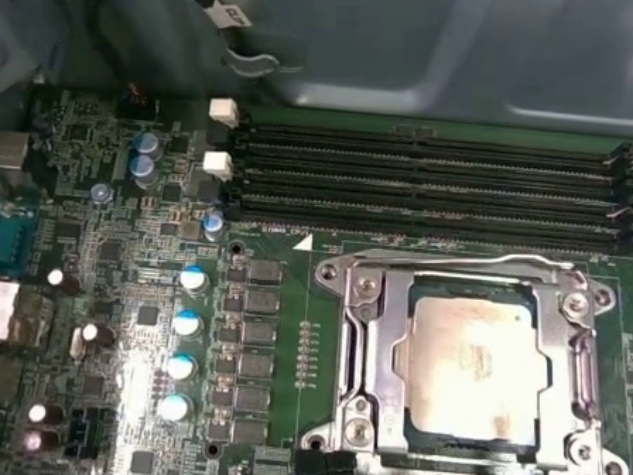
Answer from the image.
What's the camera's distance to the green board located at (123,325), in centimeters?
18.1
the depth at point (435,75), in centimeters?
19.5
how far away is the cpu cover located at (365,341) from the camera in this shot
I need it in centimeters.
18.0
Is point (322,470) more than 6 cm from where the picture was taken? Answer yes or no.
yes
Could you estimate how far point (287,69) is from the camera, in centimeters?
19.8
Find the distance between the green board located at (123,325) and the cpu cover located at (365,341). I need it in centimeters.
7.9
